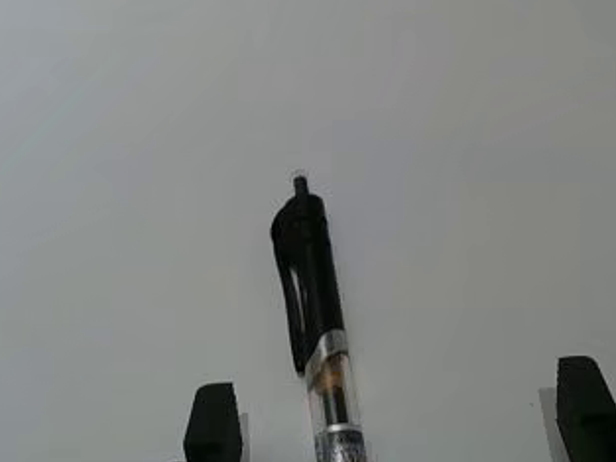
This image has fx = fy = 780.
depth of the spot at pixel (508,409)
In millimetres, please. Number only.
199
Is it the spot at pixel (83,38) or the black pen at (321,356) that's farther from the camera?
spot at pixel (83,38)
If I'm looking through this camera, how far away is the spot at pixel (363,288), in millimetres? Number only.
222
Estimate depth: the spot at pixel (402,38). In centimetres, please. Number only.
26.8
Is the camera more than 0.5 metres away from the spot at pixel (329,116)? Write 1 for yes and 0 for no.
0
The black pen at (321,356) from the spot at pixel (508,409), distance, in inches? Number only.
1.9
